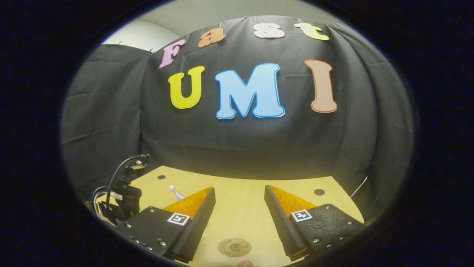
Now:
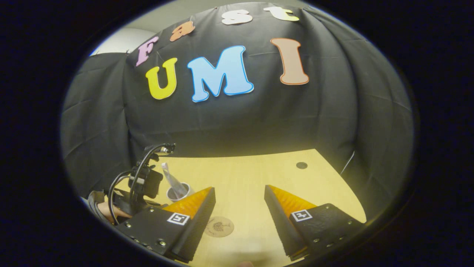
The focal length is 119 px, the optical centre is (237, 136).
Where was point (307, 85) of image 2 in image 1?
[334, 113]
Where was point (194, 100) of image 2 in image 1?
[218, 116]
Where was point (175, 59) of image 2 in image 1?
[203, 68]
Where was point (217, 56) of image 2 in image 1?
[249, 72]
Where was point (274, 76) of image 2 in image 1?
[305, 102]
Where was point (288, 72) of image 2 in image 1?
[319, 99]
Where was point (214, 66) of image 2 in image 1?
[245, 83]
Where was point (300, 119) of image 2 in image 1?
[323, 148]
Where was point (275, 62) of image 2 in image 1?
[308, 87]
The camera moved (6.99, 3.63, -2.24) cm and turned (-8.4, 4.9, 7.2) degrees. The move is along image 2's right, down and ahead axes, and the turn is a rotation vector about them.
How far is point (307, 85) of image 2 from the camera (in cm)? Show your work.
Same point in image 1: (334, 113)
Lens distortion: too large to triangulate
Depth by eye ≈ 44.3 cm
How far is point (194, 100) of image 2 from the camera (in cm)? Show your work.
Same point in image 1: (218, 116)
Lens distortion: too large to triangulate
Depth by eye ≈ 59.8 cm
